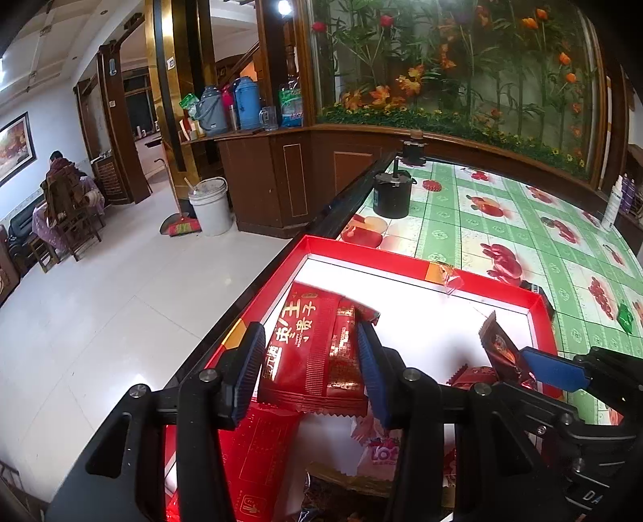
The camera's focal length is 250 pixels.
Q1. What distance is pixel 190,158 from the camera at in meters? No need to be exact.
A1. 1.7 metres

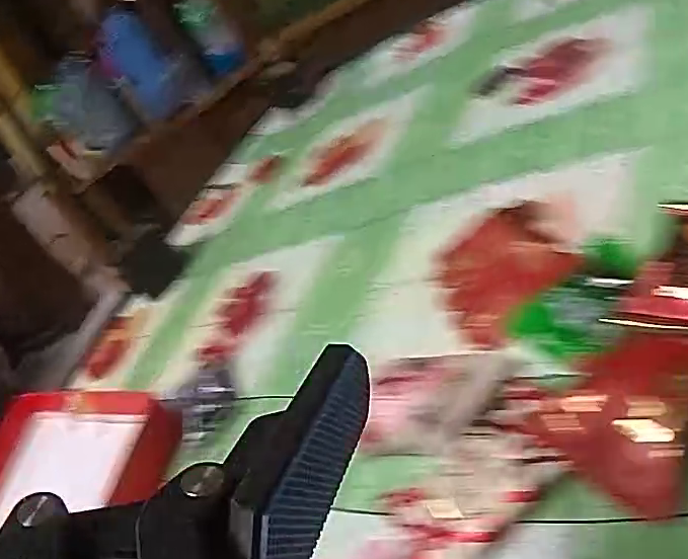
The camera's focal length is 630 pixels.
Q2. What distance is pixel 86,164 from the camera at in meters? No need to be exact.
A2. 2.1 metres

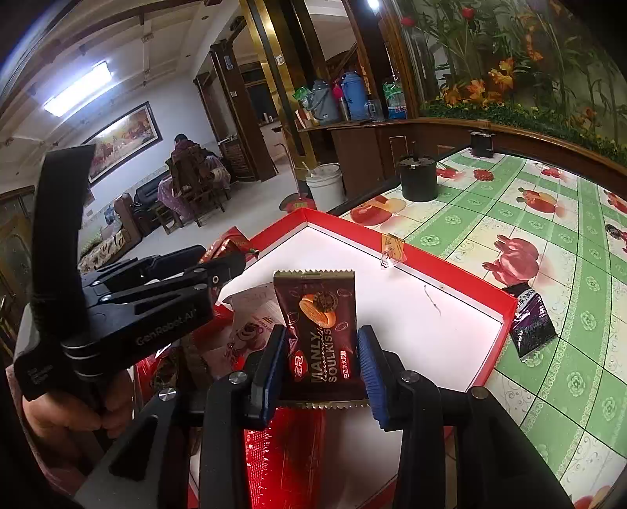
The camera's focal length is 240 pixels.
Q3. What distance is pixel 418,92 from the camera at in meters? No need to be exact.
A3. 1.0 metres

